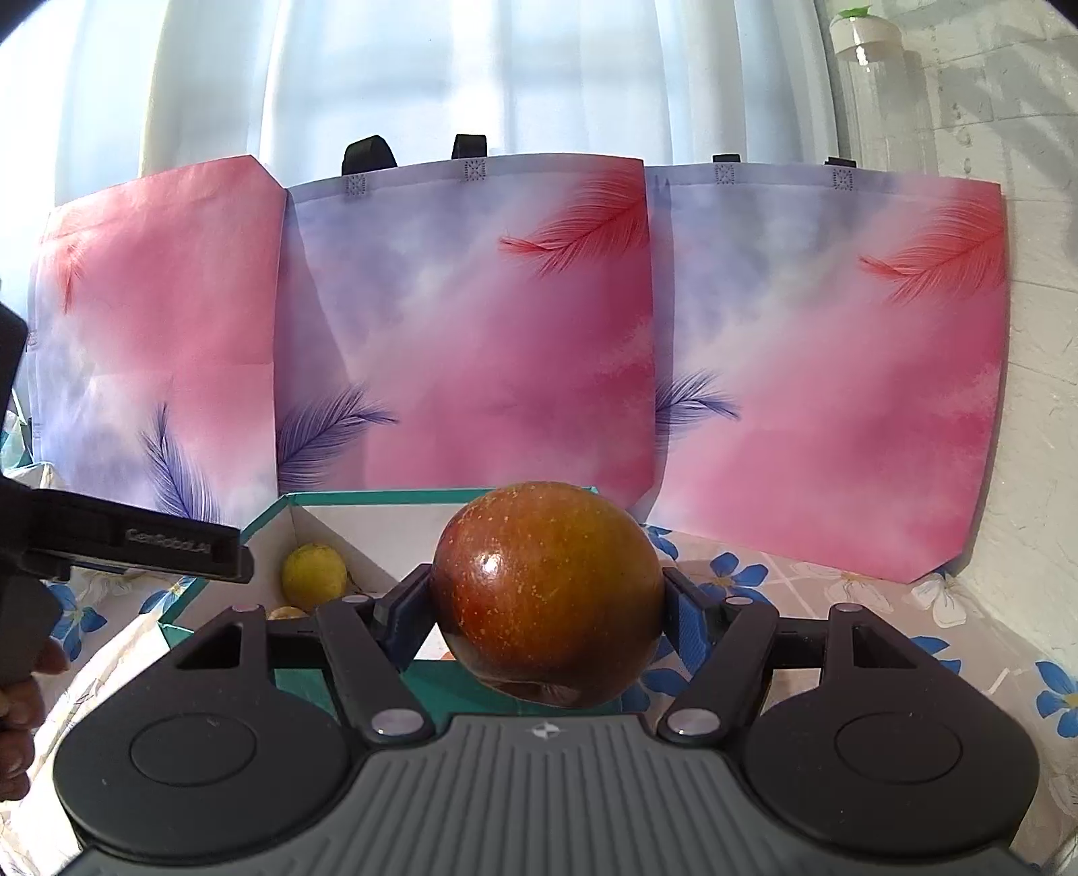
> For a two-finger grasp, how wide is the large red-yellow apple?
0.056 meters
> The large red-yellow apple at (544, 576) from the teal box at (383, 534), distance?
0.364 meters
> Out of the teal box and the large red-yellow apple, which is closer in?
the large red-yellow apple
